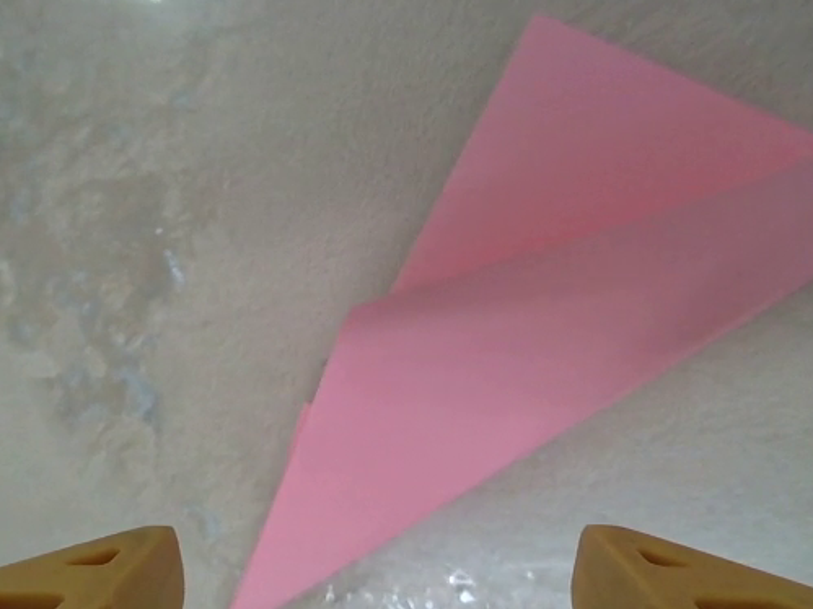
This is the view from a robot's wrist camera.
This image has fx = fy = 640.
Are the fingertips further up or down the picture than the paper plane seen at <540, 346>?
down
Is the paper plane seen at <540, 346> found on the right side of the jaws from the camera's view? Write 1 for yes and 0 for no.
1
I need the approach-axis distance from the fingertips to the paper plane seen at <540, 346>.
6.3 centimetres
